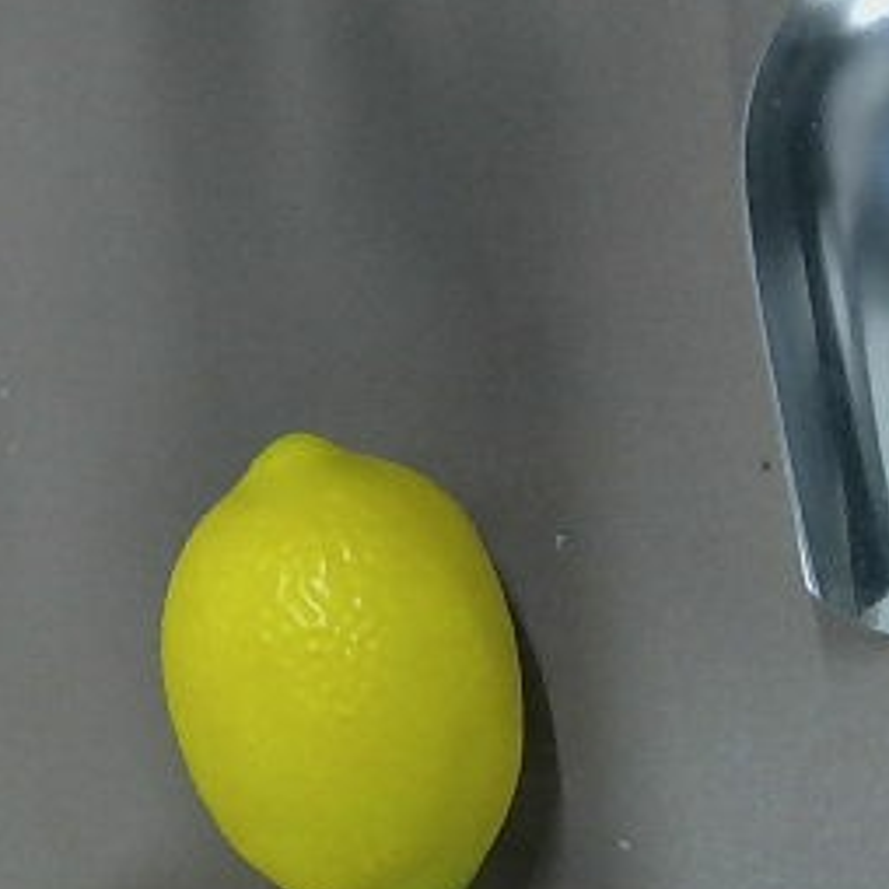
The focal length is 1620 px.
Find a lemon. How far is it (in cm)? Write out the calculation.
Location: (341, 631)
Endpoints: (275, 881), (416, 474)
Apparent size = sqrt((416 - 275)^2 + (881 - 474)^2) = 431 px
Physical size ≈ 7.7 cm
Distance = focal length * physical size / apparent size = 1620 * 7.7 / 431 = 28.9 cm
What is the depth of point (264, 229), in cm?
34.9
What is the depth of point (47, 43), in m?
0.356
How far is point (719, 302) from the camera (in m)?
0.339
